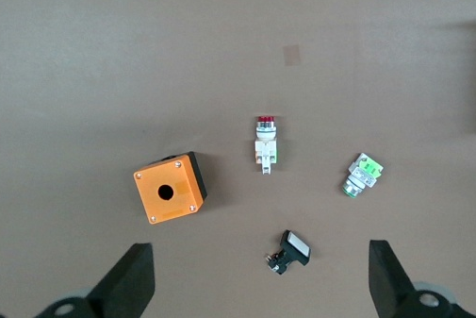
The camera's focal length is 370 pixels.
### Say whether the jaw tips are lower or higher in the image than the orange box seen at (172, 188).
The jaw tips are lower in the image.

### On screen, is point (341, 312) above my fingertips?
No.

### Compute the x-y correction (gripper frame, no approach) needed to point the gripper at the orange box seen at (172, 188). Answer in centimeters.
It's 14.8 centimeters to the left and 7.2 centimeters down.

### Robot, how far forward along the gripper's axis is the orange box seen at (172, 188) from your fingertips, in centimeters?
About 33.2 centimeters, forward only.

